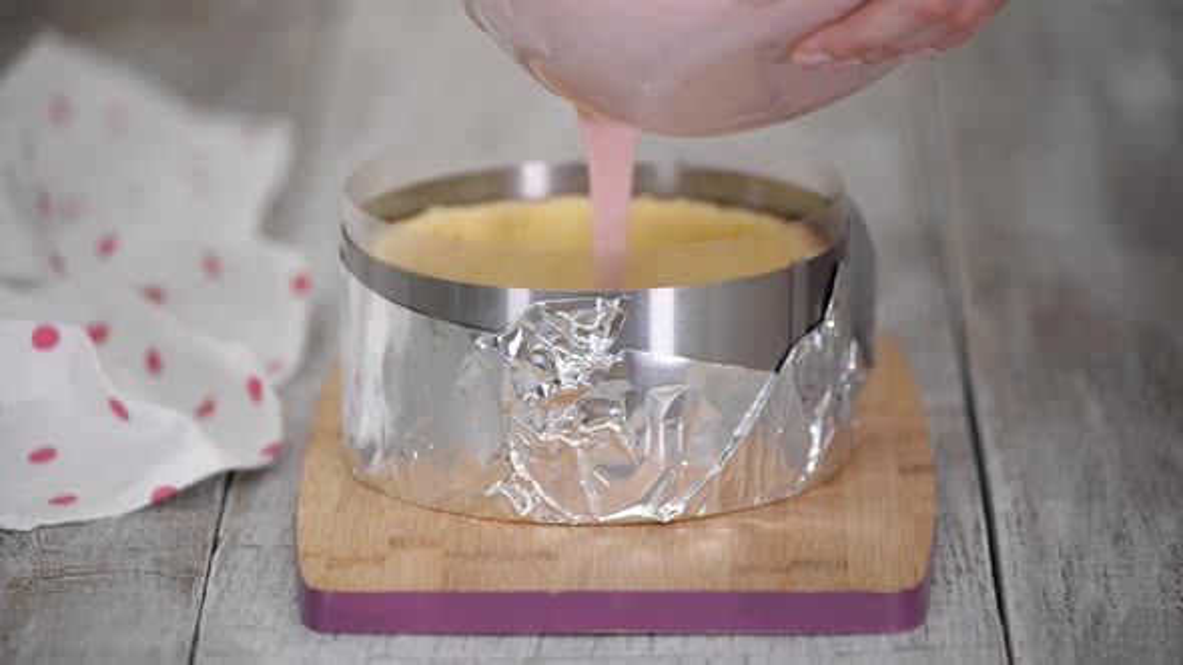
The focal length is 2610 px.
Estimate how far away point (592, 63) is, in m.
0.858
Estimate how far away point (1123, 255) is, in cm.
121.5
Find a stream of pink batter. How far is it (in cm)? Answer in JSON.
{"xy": [610, 195], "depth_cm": 94.1}
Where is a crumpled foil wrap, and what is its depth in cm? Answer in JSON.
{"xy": [588, 413], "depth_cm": 89.0}
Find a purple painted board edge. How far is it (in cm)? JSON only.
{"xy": [610, 613], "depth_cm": 86.3}
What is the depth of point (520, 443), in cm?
89.5
